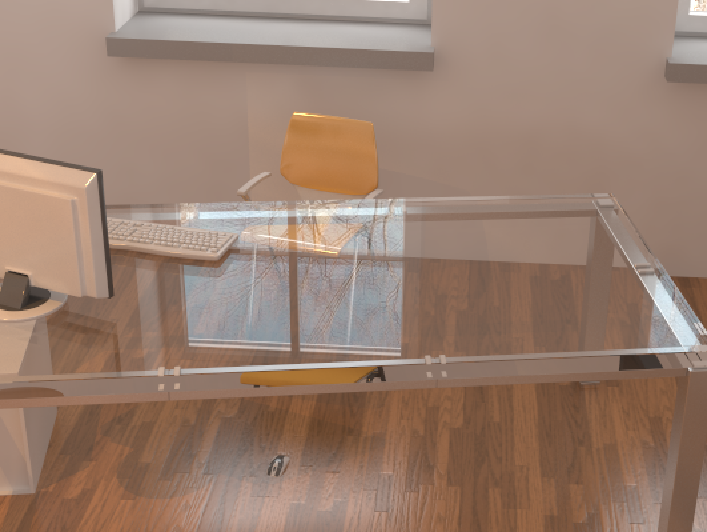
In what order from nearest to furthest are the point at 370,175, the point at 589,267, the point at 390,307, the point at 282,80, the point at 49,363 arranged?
the point at 49,363 → the point at 390,307 → the point at 589,267 → the point at 370,175 → the point at 282,80

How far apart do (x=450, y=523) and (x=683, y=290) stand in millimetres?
1921

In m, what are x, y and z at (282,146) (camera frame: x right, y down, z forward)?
(-0.30, -0.51, 5.10)

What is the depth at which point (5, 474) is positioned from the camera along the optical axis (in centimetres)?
383

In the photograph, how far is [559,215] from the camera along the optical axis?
3.94 m

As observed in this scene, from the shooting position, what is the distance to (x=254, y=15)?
17.1ft

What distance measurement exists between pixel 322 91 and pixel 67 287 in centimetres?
195

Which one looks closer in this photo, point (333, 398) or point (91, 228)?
point (91, 228)

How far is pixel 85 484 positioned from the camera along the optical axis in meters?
3.88

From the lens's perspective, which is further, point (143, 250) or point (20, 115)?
point (20, 115)

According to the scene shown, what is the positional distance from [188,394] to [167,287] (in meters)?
0.48

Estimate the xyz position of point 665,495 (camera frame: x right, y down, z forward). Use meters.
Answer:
(0.91, 0.67, 3.42)

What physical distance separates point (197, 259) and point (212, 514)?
0.80m

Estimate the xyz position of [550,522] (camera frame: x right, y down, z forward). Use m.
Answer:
(0.62, 0.80, 3.67)

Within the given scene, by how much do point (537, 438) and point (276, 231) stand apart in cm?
116

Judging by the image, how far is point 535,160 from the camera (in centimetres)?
501

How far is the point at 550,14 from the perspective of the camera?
15.5 ft

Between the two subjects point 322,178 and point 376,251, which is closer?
point 376,251

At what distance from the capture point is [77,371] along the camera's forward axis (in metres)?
3.07

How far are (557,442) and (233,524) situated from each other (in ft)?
3.75

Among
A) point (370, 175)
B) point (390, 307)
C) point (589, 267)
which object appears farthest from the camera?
point (370, 175)

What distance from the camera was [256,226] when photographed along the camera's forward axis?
3.86m

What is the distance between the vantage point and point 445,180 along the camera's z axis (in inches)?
200
